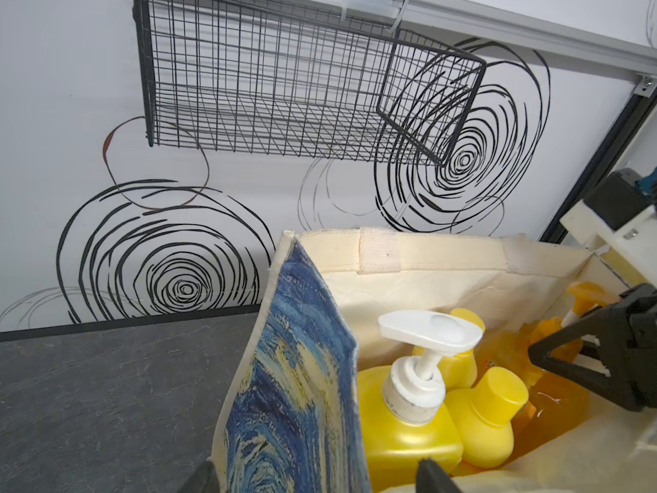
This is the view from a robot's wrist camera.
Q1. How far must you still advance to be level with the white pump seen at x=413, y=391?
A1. around 9.0cm

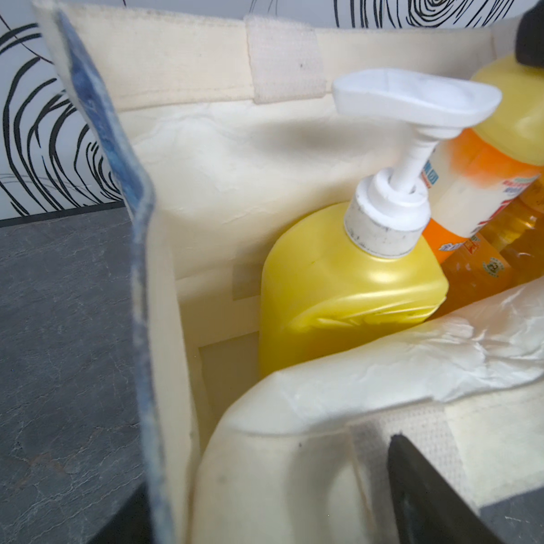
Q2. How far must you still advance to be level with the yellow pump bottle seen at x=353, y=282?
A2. around 6.5cm

